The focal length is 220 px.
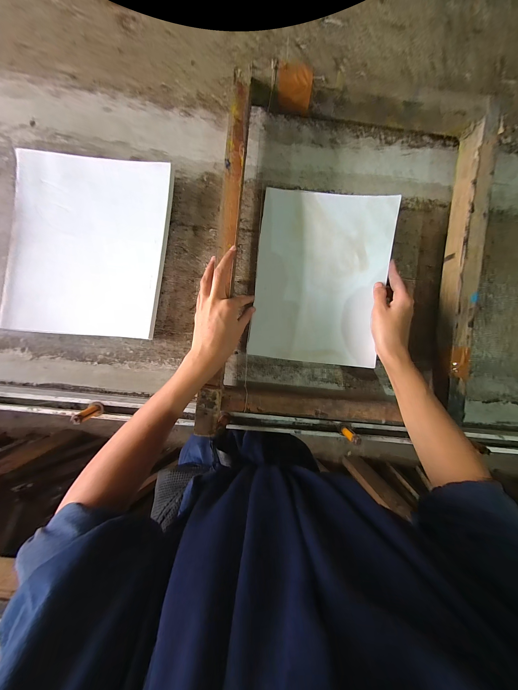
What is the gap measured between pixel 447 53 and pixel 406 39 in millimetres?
77

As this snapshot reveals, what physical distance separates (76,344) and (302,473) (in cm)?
39.5

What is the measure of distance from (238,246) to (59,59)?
405 millimetres

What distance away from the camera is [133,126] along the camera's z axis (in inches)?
13.85

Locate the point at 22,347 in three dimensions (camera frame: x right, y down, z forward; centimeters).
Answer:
(-37.9, 0.4, 35.0)

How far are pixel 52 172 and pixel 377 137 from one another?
52.5 centimetres

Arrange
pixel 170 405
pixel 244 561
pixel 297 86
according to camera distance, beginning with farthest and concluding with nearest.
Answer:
pixel 297 86 > pixel 170 405 > pixel 244 561

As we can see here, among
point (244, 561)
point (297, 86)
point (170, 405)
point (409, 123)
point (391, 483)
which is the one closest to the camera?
point (244, 561)

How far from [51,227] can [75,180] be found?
82mm

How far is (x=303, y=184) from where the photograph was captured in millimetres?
365

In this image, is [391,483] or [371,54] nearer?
[371,54]

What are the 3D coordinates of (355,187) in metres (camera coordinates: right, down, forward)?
(0.164, -0.268, 0.372)

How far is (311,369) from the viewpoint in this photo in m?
0.376

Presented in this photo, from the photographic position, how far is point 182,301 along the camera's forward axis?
14.18 inches

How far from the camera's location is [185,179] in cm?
35.6

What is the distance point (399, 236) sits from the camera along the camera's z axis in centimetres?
37.6

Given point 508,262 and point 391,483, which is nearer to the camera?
point 508,262

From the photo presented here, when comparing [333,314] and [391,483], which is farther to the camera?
[391,483]

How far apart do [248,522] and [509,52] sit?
82.7 centimetres

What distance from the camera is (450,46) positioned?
0.377 meters

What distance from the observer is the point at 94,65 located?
34.9 cm

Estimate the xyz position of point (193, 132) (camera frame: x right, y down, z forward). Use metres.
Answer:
(-0.106, -0.346, 0.355)

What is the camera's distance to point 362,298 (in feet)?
1.150
